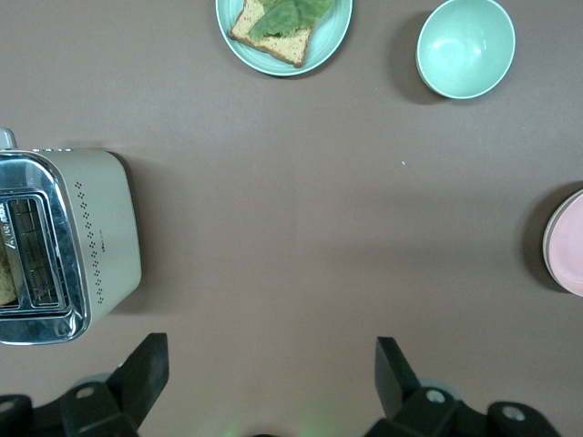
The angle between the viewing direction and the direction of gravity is 11°.
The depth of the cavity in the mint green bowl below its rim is 0.04 m.
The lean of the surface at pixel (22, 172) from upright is 87°.
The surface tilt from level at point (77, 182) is 88°.
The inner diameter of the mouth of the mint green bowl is 0.13 m.
